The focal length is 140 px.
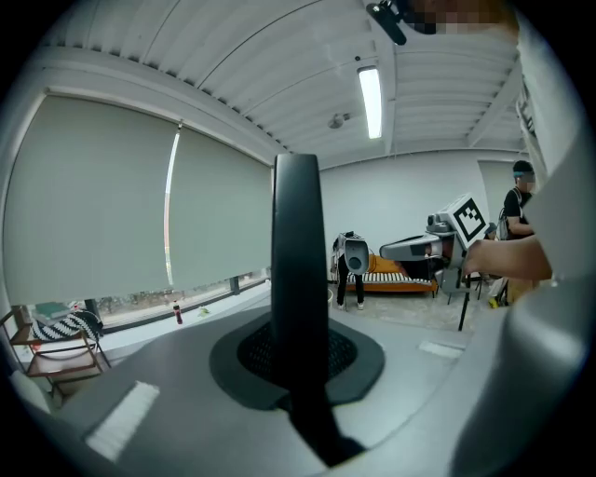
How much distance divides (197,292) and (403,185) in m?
4.017

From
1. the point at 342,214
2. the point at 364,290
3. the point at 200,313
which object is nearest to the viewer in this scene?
the point at 200,313

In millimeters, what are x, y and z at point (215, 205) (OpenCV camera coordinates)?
(-988, -386, 1587)

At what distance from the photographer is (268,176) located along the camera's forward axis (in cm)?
253.2

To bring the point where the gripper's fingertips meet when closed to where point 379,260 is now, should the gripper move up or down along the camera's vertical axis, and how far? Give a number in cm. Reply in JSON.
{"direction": "down", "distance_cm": 43.0}

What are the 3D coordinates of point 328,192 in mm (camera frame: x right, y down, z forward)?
(783, -1047, 3197)

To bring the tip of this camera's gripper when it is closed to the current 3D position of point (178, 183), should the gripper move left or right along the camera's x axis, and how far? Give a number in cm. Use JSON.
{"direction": "left", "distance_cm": 124.0}

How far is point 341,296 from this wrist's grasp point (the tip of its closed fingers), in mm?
2141

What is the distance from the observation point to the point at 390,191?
255.7 cm

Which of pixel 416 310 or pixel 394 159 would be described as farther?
pixel 394 159

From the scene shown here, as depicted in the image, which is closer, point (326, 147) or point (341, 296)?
point (341, 296)

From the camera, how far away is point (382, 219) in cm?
266.9

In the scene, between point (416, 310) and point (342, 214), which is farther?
point (342, 214)

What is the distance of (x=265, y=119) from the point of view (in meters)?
1.705

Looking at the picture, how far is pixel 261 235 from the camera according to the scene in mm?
2298

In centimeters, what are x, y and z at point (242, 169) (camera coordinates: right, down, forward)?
(-81.2, -104.2, 197.3)

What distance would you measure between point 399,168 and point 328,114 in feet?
6.382

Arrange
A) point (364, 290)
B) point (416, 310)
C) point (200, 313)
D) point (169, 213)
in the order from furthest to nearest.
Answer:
1. point (364, 290)
2. point (416, 310)
3. point (200, 313)
4. point (169, 213)

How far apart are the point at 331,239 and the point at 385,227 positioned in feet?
3.914

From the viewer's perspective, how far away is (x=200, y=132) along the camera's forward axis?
4.347 ft

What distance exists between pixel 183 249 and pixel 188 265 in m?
0.176

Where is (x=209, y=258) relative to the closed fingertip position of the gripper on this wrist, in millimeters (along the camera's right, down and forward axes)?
(-1017, 206, 1375)

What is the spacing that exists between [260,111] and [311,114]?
73.1 cm

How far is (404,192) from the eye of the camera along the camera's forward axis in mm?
2419

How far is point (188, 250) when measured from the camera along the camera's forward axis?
4.204ft

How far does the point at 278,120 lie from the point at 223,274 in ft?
7.624

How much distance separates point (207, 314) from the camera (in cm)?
125.0
